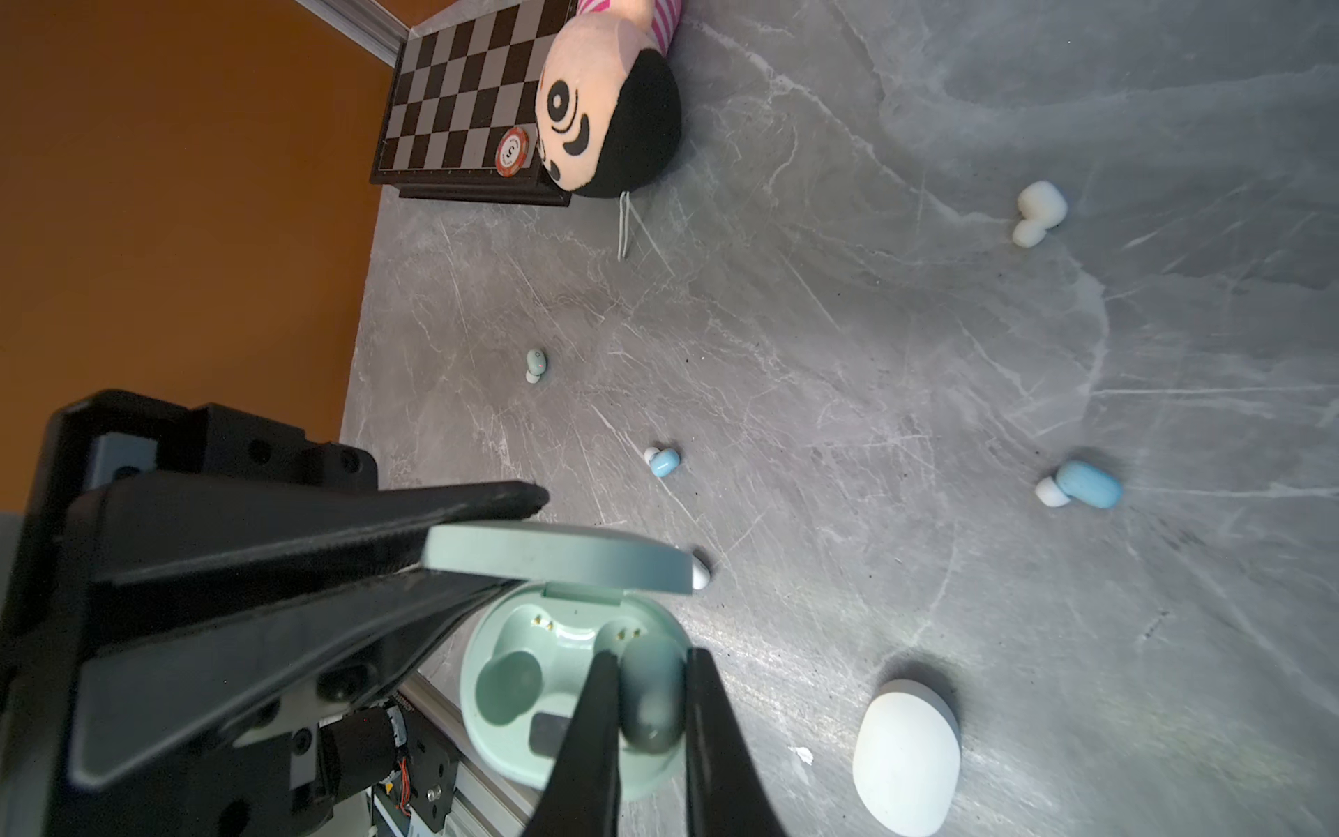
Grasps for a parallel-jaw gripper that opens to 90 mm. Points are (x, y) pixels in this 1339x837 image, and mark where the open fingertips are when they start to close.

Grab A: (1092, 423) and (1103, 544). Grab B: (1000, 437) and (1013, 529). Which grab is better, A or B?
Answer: A

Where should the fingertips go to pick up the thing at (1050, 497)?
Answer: [[1066, 434], [1079, 532]]

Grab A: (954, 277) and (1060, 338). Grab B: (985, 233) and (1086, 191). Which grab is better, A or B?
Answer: B

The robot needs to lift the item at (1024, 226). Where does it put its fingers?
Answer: [[985, 234], [1094, 202]]

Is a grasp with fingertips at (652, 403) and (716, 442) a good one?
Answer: No

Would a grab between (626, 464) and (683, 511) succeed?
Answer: No

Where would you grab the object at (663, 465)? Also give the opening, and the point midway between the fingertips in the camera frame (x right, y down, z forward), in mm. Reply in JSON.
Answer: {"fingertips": [[664, 492], [667, 434]], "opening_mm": 38, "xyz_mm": [8, 38, 329]}

